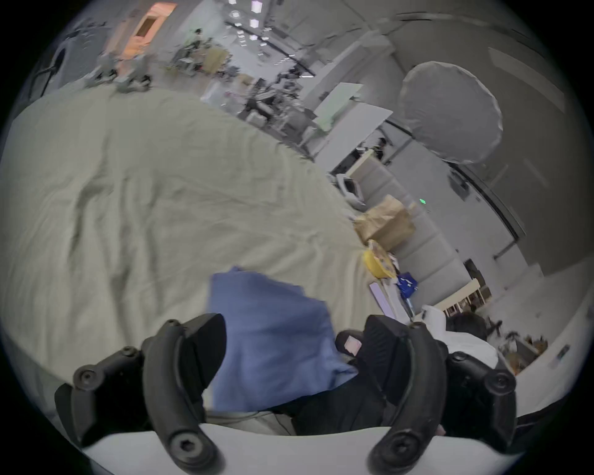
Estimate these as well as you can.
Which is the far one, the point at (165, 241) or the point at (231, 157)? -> the point at (231, 157)
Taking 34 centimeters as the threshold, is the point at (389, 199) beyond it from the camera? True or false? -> true
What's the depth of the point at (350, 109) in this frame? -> 308.5 centimeters
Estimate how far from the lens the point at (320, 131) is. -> 377.4 centimeters
